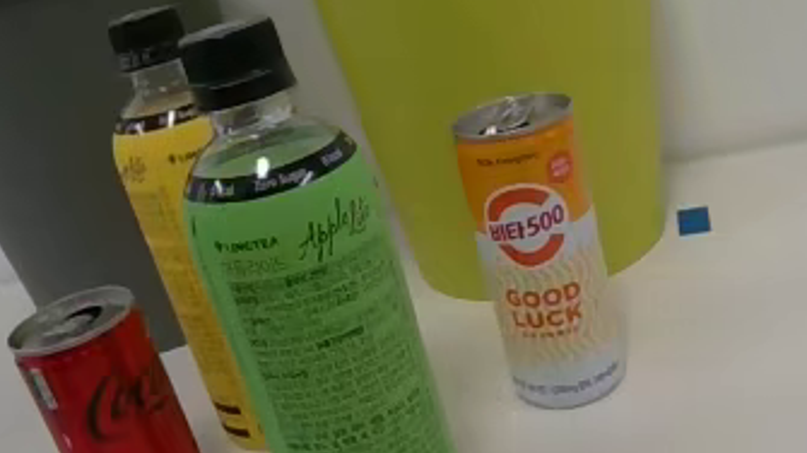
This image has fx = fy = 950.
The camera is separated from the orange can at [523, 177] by 380 mm.
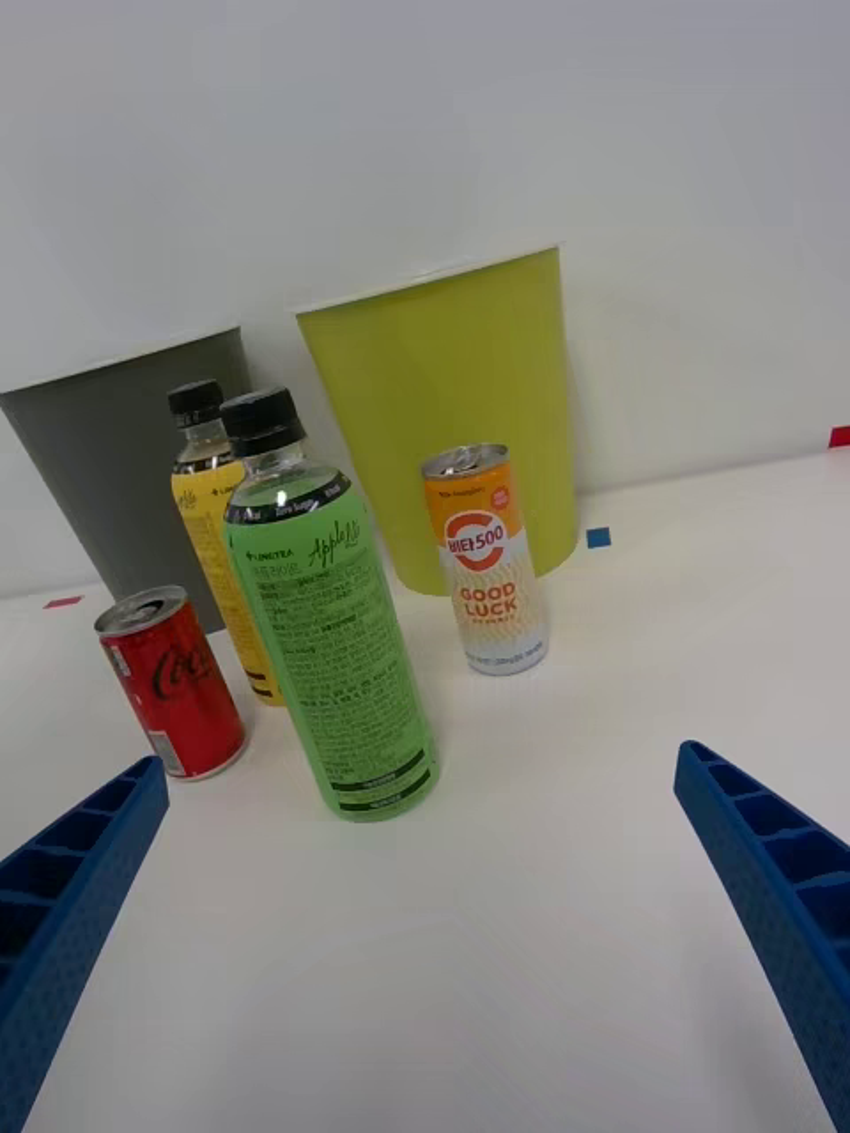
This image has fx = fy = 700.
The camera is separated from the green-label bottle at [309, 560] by 281 mm.
